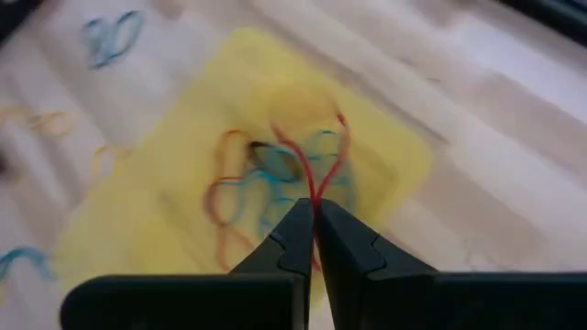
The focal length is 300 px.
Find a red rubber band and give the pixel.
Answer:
(320,170)

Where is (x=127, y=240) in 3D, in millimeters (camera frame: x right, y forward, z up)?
(-167, 301, -77)

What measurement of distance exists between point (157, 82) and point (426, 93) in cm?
28.2

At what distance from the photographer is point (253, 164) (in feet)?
0.936

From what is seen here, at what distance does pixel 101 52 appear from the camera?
36.8cm

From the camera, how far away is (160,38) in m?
0.349

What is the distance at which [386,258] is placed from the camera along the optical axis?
64 mm

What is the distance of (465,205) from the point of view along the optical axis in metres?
0.235

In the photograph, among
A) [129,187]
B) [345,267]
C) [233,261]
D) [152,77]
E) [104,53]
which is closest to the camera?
[345,267]

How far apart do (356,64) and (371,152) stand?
88mm

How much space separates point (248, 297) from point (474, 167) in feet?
0.836

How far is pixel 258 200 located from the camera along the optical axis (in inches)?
10.89

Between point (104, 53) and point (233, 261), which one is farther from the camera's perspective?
point (104, 53)

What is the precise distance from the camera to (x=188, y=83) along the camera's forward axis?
32.4 cm

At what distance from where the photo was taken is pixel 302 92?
289 mm

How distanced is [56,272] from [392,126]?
0.373m

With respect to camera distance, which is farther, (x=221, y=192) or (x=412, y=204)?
(x=221, y=192)

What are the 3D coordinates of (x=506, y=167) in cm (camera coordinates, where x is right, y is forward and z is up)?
(17.0, 23.3, -0.2)
